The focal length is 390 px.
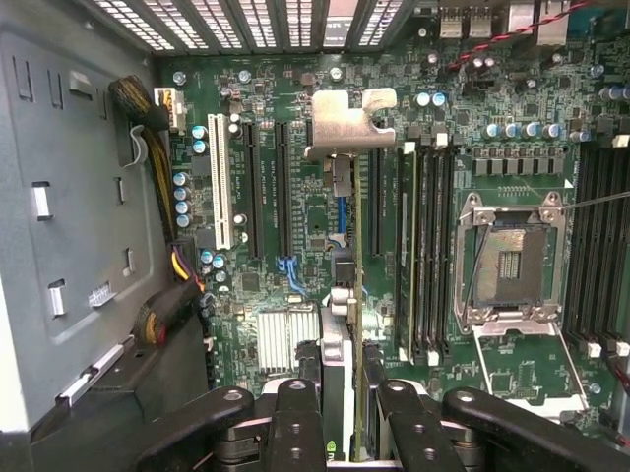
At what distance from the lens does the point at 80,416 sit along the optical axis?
14.5 centimetres

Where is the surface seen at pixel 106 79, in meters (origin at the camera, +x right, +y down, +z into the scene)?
(-0.103, -0.080, 0.191)

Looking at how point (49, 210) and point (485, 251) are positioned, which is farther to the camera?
point (485, 251)

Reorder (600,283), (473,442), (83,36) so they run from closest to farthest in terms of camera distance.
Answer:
(473,442)
(83,36)
(600,283)

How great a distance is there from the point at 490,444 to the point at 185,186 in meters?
0.224

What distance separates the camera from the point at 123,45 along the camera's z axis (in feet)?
0.679

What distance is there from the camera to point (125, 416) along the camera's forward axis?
15.9cm

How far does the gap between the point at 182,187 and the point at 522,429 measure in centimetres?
22.8

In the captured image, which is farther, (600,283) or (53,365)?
(600,283)

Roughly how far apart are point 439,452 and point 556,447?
0.028 meters

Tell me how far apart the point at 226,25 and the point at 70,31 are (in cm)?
7.0

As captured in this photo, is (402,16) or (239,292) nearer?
(402,16)

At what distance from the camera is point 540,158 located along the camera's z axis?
255 mm

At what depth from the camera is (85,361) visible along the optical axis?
0.543 feet

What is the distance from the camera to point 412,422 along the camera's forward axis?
3.47 inches

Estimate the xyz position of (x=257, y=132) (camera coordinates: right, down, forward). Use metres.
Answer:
(-0.036, -0.070, 0.249)

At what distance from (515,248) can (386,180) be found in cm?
10.3

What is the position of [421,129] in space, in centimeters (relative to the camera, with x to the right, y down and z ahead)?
(7.0, -7.3, 25.1)

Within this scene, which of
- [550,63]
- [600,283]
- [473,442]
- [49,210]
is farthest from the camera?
[600,283]

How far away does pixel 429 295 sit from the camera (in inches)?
10.75

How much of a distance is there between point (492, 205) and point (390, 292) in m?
0.092

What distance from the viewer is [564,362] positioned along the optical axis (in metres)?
0.287

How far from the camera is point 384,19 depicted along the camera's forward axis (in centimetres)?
19.2
